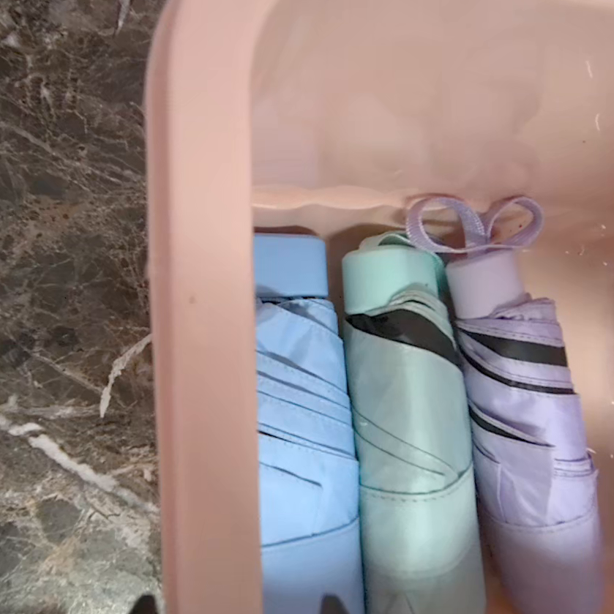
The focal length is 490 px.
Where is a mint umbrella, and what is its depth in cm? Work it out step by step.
Pixel: (410, 451)
Opposite edges: (359, 458), (472, 448)
Size in pixels = √((472 − 359)² + (458 − 448)²) = 113 px
Actual size ≈ 4.6 cm
Depth = focal length × actual size / size in pixels = 490 × 4.6 / 113 = 19.9 cm
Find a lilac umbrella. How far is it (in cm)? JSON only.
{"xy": [534, 437], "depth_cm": 19.7}
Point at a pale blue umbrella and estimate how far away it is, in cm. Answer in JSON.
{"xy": [301, 437], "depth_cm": 17.6}
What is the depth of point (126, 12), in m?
0.205
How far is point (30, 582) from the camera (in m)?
0.196
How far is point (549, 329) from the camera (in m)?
0.199
